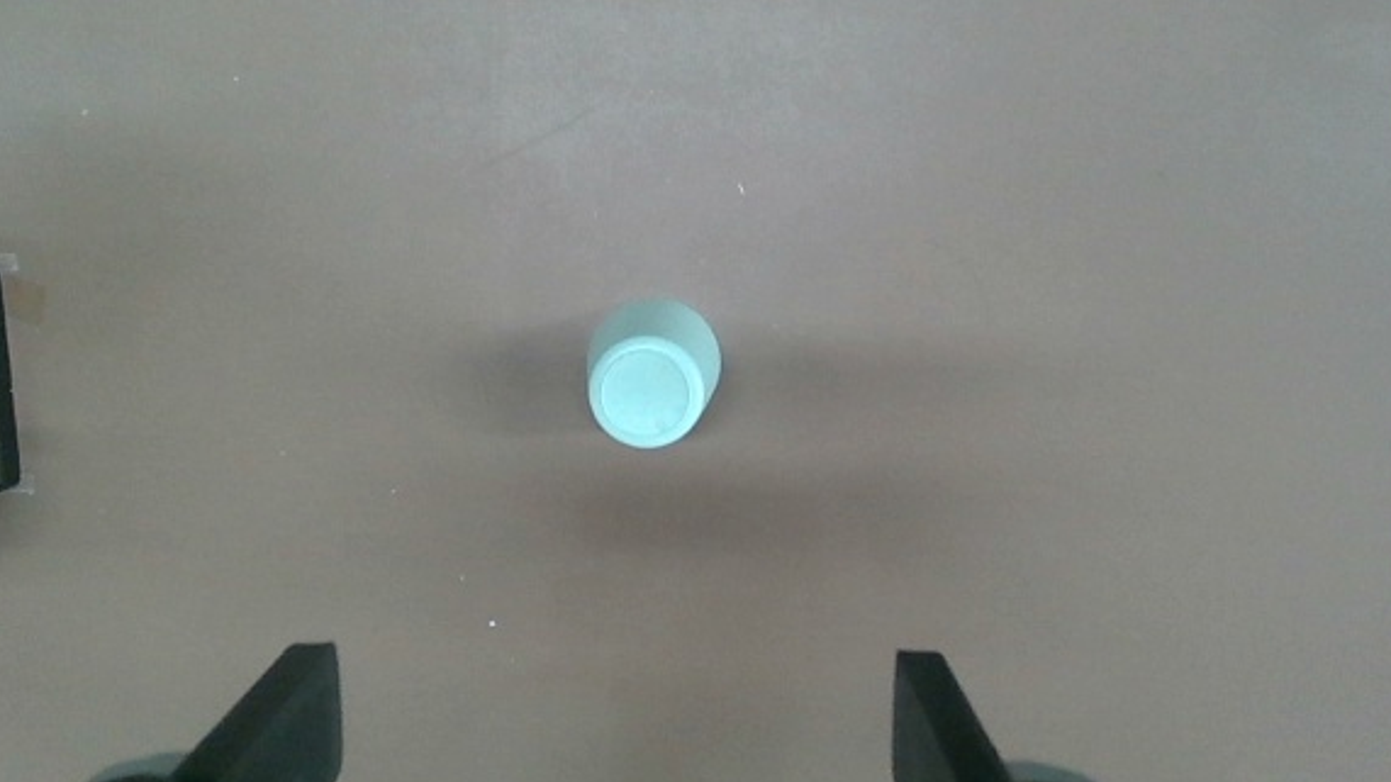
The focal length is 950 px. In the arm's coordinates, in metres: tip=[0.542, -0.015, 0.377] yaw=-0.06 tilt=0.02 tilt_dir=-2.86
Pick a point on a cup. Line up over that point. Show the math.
Cup: at (654, 381)
Where the gripper would land: (672, 375)
Error right in the picture ≈ -0.009 m
Error up in the picture ≈ -0.004 m
Picture right, in the arm's axes = (cos(yaw), sin(yaw)) = (cos(-0.06), sin(-0.06)) = (0.998, -0.060)
Picture up, in the arm's axes = (-sin(yaw), cos(yaw)) = (0.060, 0.998)
Move = error right × picture right + error up × picture up = -0.009 × (0.998, -0.060) + (-0.004) × (0.060, 0.998) = (-0.009, -0.003) m
Goal = tip + move = (0.542, -0.015) + (-0.009, -0.003) = (0.533, -0.018) m
Length of the move = √((-0.009)² + (-0.003)²) = 0.009 m
Lined up before the move (within 0.02 m)? 0.009 < 0.02, so yes
